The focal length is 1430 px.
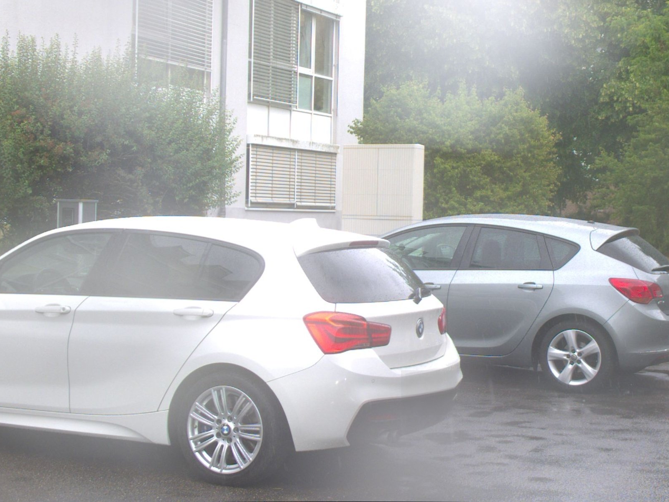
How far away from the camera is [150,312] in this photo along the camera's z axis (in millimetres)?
7985

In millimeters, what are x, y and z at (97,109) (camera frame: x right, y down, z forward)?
(-2561, -1518, 15498)

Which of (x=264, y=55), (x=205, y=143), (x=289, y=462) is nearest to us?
(x=289, y=462)

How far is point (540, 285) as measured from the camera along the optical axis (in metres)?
12.3

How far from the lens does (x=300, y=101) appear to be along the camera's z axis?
1196 inches

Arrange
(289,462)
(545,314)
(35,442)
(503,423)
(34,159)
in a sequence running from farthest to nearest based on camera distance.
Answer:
(34,159) → (545,314) → (503,423) → (35,442) → (289,462)

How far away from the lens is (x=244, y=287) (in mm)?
7833

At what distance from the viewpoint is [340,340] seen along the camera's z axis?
25.1 feet

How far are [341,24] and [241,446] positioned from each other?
83.9 ft

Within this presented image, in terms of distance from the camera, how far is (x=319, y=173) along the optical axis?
31.0 meters

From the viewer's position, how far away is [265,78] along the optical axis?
28.5 metres

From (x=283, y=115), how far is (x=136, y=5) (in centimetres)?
600

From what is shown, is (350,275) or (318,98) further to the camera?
(318,98)

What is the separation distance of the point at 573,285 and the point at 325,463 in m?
4.70

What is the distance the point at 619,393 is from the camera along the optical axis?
44.2 ft

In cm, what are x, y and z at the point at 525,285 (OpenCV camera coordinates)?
(164, 29, 1233)

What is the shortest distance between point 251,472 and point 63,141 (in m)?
8.41

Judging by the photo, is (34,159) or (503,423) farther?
(34,159)

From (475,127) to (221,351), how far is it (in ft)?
65.0

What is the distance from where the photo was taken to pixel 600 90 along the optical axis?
43443mm

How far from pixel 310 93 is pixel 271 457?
23.3 meters

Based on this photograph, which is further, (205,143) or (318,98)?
(318,98)

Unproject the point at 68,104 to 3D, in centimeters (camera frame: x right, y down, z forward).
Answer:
(-290, -159, 1566)
